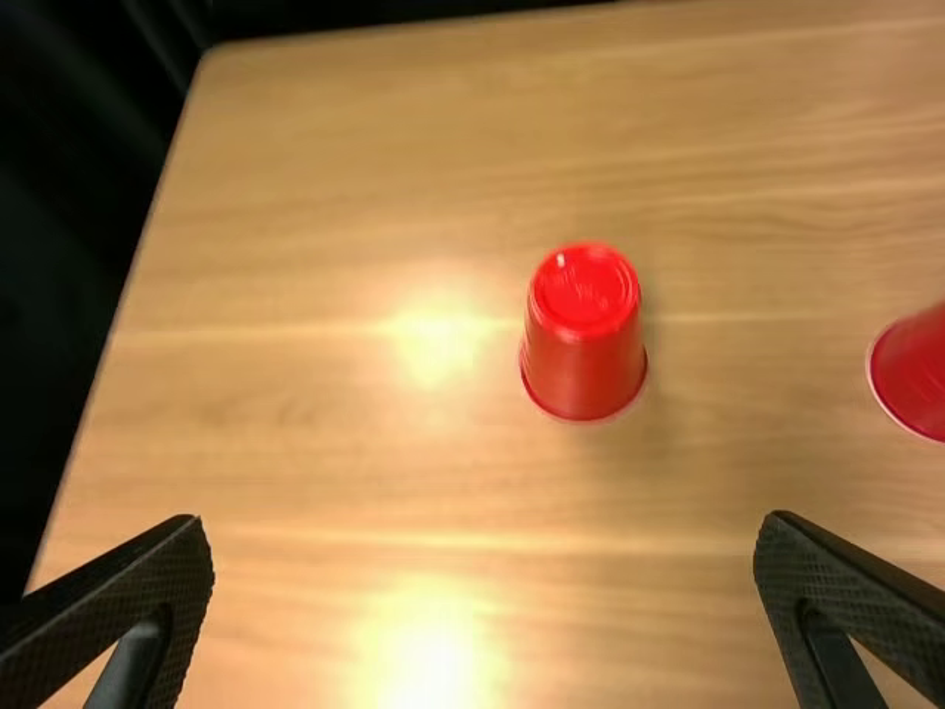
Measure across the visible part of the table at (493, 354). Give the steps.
Physical span ≈ 60.6 cm
Opposite edges: (107, 354), (864, 354)
Span in the image = 864 - 107 = 757 px
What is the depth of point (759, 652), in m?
0.346
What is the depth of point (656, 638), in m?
0.357
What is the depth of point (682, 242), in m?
0.462
